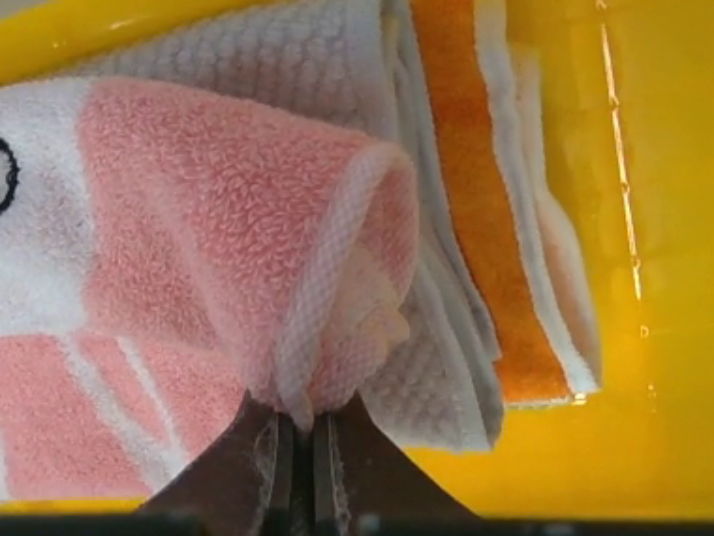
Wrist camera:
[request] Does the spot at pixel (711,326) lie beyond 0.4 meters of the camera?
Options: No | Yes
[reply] No
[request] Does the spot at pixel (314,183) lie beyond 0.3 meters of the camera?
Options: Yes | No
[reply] No
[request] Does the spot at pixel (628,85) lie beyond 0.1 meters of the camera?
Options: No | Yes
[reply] Yes
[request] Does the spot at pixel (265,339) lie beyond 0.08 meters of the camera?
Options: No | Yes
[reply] Yes
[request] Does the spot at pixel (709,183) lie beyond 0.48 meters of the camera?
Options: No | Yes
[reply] No
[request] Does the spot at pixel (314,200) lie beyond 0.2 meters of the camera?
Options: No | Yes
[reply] No
